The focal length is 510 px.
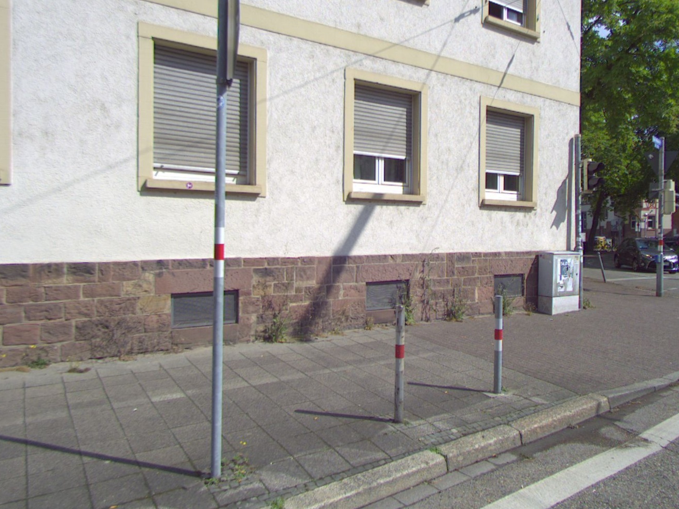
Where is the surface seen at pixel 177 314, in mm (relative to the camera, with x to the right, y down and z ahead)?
(-1891, 671, 6174)

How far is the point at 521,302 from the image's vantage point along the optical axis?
910 centimetres

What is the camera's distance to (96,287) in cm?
563

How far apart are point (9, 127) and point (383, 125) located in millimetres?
4681

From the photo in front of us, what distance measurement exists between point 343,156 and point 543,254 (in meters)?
4.45

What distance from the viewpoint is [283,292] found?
672 centimetres

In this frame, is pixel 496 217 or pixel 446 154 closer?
pixel 446 154

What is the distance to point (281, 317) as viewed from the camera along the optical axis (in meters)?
6.69

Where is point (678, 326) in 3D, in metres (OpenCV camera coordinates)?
(5.70, 1.17, 8.42)

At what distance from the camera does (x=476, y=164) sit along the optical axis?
28.0 ft

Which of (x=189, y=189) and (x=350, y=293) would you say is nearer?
(x=189, y=189)

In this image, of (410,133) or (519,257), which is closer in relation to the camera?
(410,133)

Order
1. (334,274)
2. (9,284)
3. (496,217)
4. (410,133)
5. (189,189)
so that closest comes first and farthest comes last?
(9,284), (189,189), (334,274), (410,133), (496,217)

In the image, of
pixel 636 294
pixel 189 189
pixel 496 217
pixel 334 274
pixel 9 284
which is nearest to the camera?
pixel 9 284

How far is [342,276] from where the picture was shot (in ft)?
23.6

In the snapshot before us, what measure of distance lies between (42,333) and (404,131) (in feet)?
17.7

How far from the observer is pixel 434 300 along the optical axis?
8.05 meters

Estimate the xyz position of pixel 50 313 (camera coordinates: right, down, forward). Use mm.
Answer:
(-2940, 574, 5433)

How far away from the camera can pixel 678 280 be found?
690 inches

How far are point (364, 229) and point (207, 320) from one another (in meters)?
2.49

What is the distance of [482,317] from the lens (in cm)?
836

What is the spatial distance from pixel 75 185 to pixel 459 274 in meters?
5.56

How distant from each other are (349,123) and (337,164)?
23.3 inches
